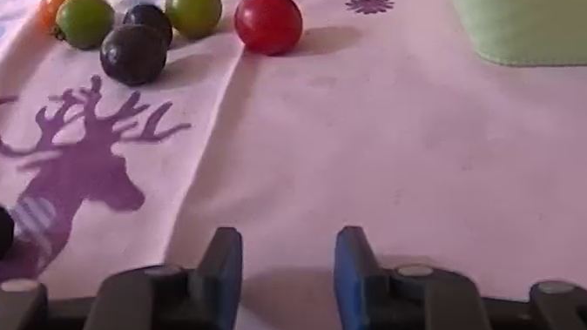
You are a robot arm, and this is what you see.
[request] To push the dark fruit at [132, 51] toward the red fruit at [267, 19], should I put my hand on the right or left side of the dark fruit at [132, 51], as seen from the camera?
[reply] left
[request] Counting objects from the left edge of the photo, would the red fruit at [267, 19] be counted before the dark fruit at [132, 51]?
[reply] no
